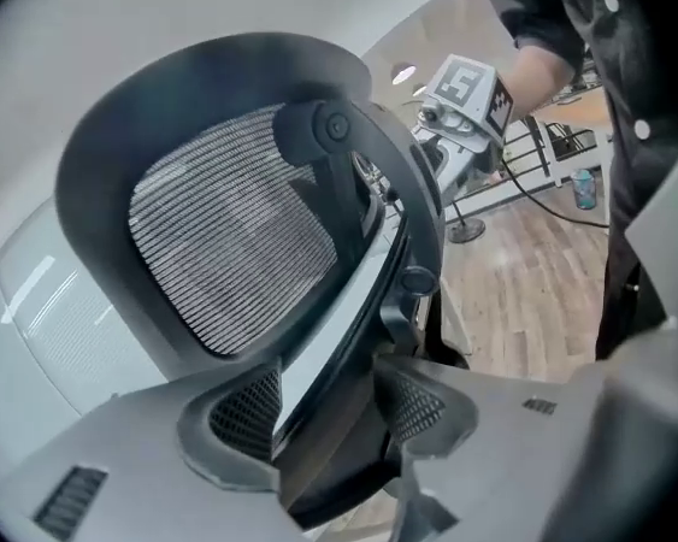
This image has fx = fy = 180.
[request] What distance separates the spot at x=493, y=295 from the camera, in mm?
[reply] Approximately 965 millimetres.
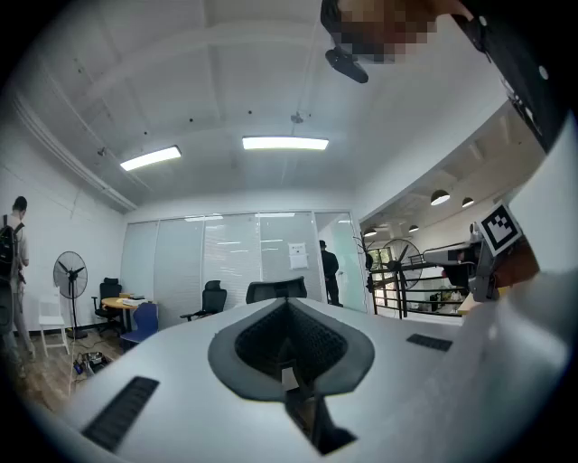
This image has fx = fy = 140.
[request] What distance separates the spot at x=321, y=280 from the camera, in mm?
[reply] Approximately 2277 millimetres.
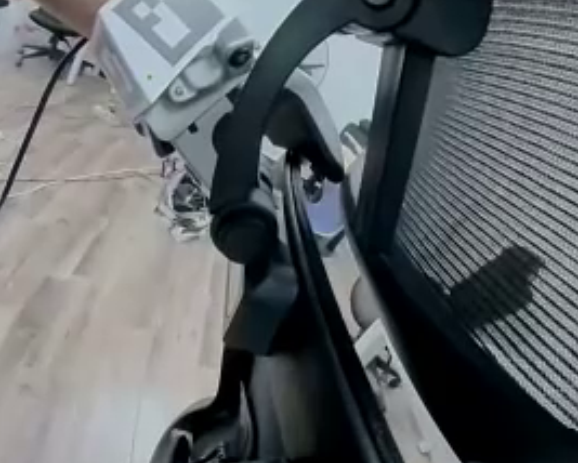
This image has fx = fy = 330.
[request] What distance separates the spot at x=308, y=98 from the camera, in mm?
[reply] Approximately 265 millimetres.
